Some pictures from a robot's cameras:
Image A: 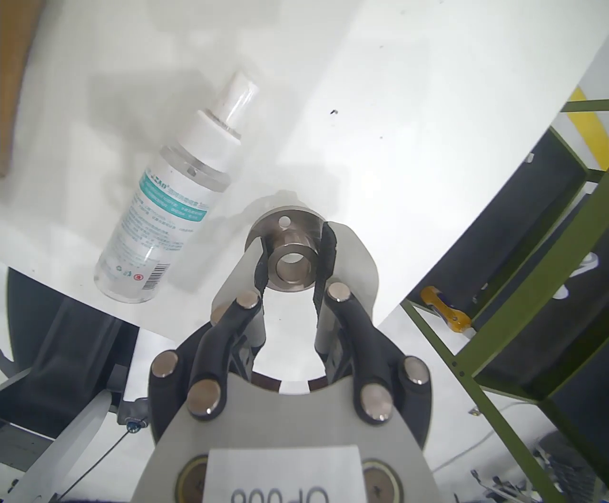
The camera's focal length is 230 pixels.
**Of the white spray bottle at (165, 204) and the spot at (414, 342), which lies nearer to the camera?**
The white spray bottle at (165, 204)

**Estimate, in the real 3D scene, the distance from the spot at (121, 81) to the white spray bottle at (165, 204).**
7.7 centimetres

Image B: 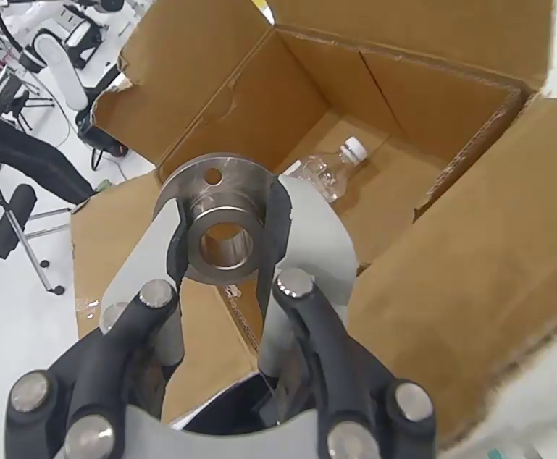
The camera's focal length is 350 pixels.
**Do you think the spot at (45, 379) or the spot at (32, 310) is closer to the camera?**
The spot at (45, 379)

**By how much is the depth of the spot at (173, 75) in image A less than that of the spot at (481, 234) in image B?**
4.8 centimetres

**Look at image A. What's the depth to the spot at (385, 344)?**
7.4 centimetres

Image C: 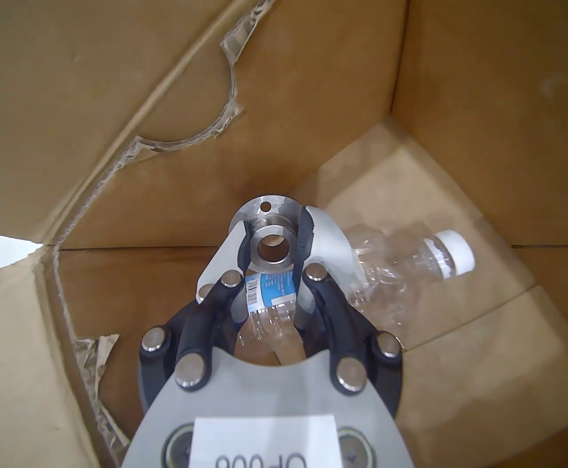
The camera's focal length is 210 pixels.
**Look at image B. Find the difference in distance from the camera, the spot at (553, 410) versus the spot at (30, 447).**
21.4 centimetres

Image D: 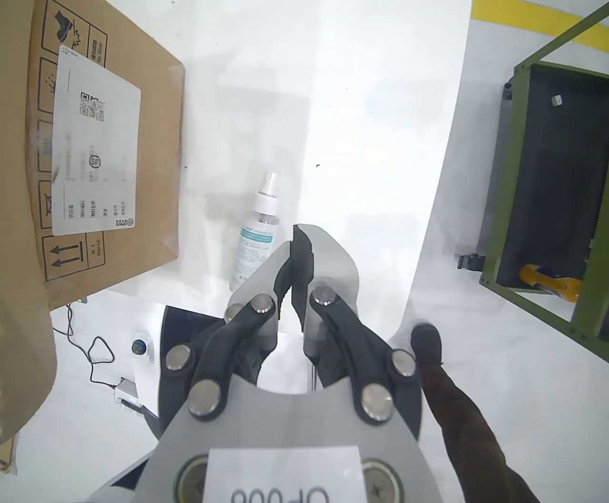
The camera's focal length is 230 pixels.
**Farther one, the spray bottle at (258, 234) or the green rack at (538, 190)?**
The green rack

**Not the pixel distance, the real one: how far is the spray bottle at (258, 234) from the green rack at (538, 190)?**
90.8 centimetres

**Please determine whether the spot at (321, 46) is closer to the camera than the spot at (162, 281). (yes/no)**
Yes

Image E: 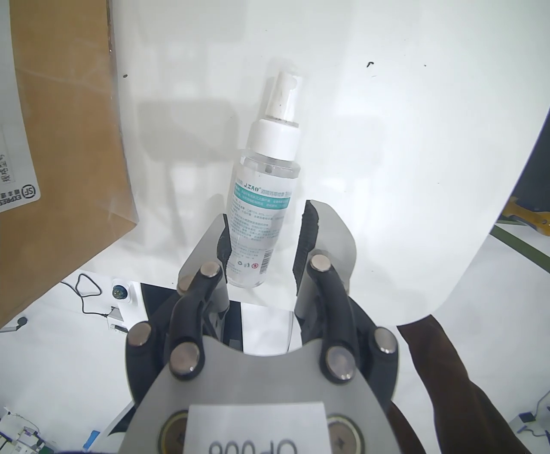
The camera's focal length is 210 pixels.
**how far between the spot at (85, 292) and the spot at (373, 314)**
151.7 centimetres

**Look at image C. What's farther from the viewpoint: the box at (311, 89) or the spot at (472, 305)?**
The spot at (472, 305)

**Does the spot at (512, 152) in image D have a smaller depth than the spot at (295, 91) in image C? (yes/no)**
No

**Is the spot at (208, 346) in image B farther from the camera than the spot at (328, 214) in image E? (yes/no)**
Yes

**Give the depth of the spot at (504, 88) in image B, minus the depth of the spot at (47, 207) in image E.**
11.3 centimetres

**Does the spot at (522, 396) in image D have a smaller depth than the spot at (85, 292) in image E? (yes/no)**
Yes

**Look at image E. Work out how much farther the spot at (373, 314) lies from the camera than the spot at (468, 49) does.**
9.3 centimetres

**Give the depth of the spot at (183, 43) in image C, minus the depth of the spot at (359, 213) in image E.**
-8.2 centimetres

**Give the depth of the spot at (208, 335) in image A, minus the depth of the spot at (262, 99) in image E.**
-5.9 centimetres

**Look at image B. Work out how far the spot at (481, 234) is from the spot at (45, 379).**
17.3 centimetres

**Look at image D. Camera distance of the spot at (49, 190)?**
14.1 centimetres

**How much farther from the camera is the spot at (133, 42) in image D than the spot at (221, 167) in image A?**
6.4 centimetres

